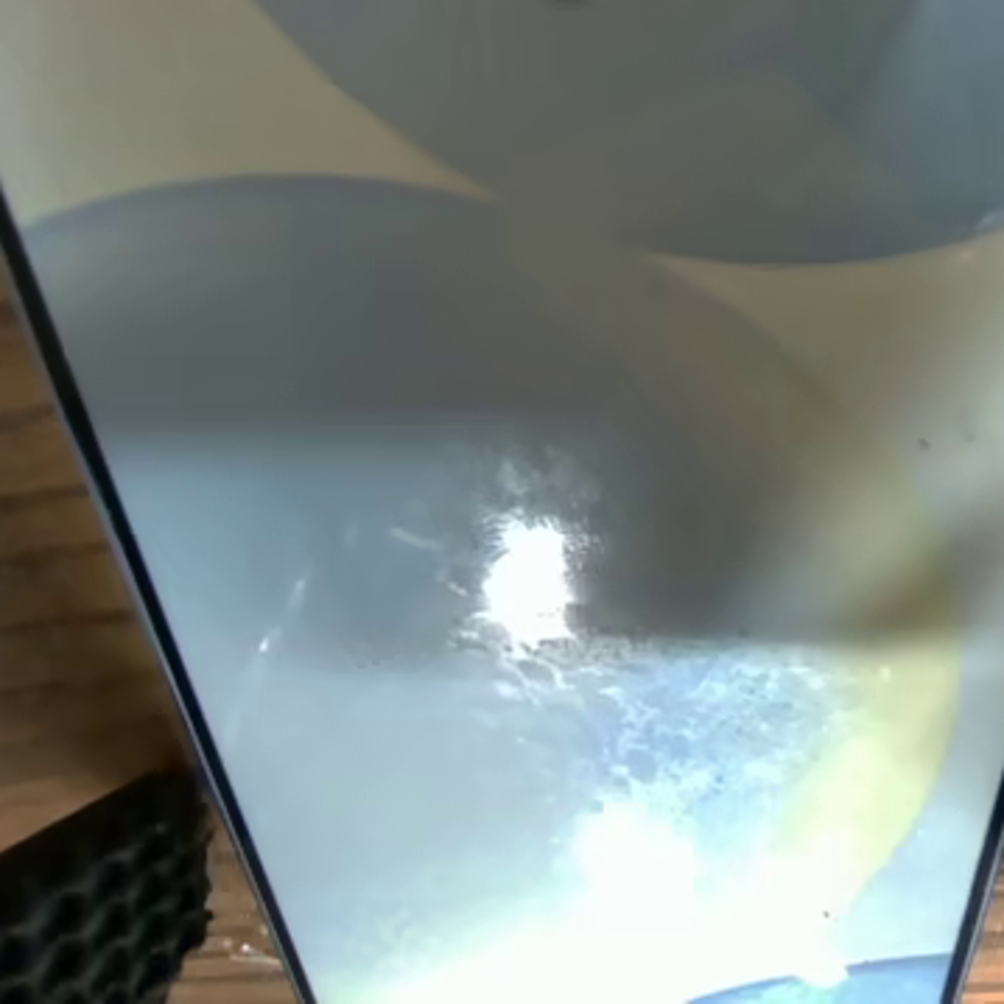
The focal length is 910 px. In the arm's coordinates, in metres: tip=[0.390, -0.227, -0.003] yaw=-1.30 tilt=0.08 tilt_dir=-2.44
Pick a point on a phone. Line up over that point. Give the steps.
Phone: pixel (588, 314)
Spot straight below the gripper: (597, 811)
Error right in the picture: about -0.002 m
Error up in the picture: about 0.054 m
Picture right, in the arm's axes = (cos(yaw), sin(yaw)) = (cos(-1.30), sin(-1.30)) = (0.267, -0.964)
Picture up, in the arm's axes = (-sin(yaw), cos(yaw)) = (0.964, 0.267)
Move = error right * picture right + error up * picture up = -0.002 * (0.267, -0.964) + 0.054 * (0.964, 0.267) = (0.052, 0.016) m
Target = tip + move = (0.390, -0.227) + (0.052, 0.016) = (0.442, -0.211) m
Length of the move = sqrt(0.052^2 + 0.016^2) = 0.054 m
Lined up before the move (within 0.02 m)? 0.054 >= 0.02, so no
